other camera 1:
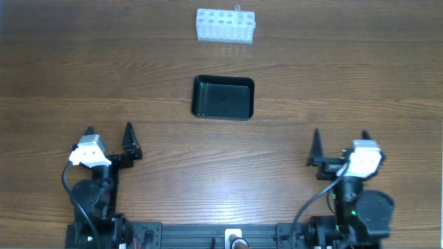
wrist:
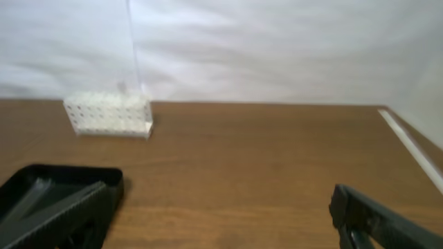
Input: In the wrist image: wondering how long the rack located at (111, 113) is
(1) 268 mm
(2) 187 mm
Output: 2
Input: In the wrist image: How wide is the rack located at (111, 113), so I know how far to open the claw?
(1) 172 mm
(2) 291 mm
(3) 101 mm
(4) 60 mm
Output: 3
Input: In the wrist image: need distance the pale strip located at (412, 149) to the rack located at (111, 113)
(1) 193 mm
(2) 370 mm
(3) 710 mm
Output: 3
